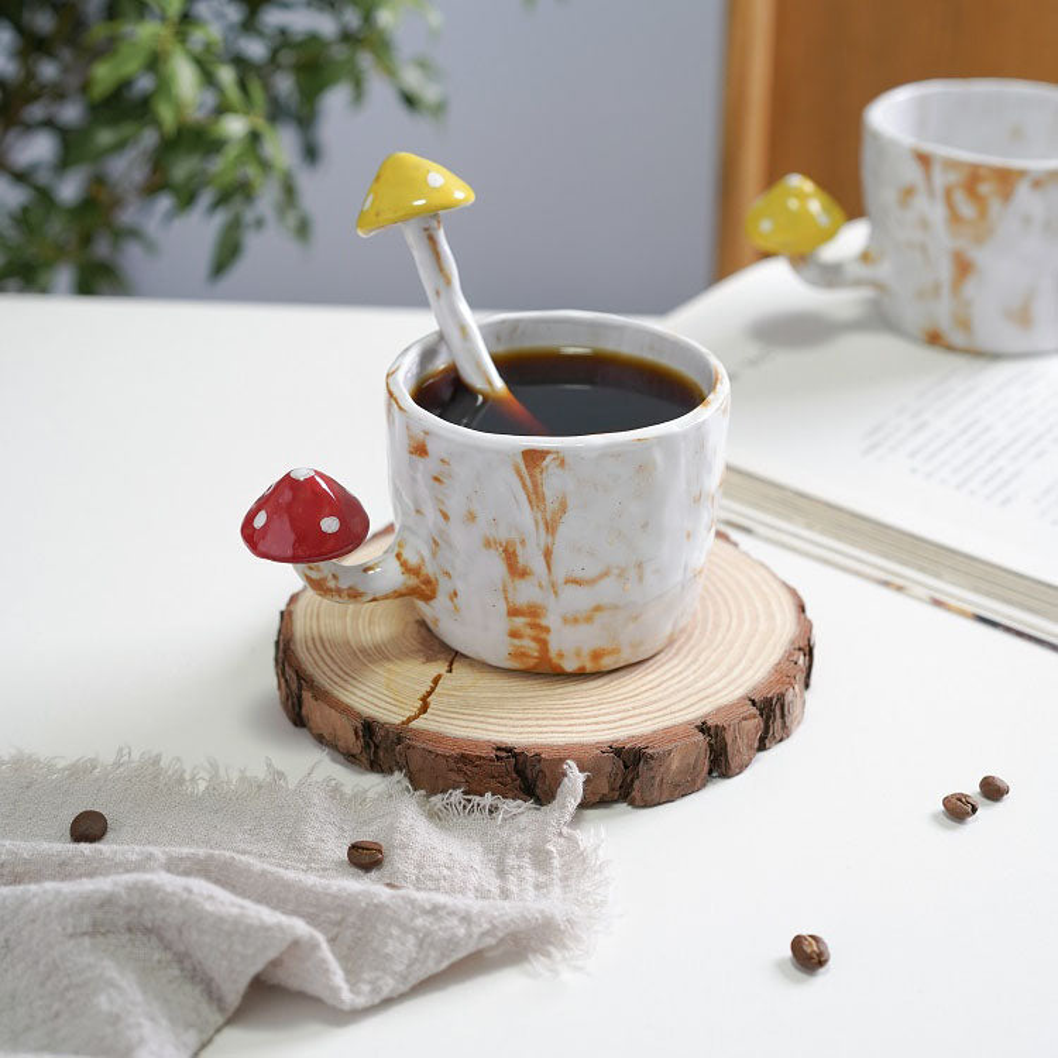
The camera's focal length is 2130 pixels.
Along the camera's viewing axis, the wood slice coaster is 561 mm out.
The z-distance from the camera to the yellow mushroom spoon is 580 mm.
The estimated depth of the white mug with orange marbling at 549,515 from the camera is 548 mm.
Relative to the camera, the spot at pixel 117,598 sits at a depth of 646 mm.
The spot at pixel 85,593 sits 648 mm from the camera.
The straight-line distance between the wood slice coaster at 555,715 and the yellow mushroom spoon at 436,264 is 127 mm.
